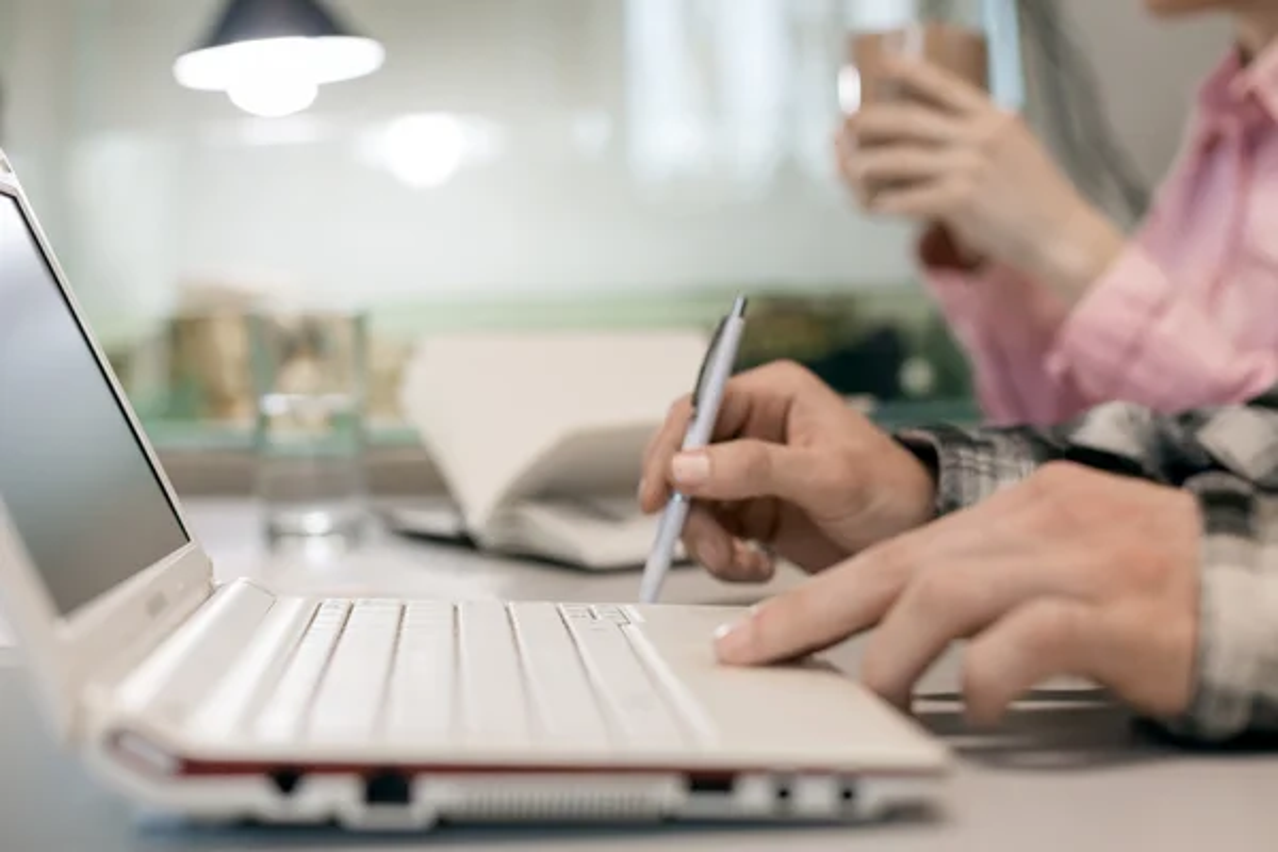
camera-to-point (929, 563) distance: 70.4 cm
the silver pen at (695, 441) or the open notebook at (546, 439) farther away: The open notebook
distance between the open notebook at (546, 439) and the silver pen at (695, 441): 22.1 cm
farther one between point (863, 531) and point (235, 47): Point (235, 47)
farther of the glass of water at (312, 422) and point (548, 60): Point (548, 60)
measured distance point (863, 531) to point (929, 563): 17.1 cm
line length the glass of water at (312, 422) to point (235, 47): 24.9 cm
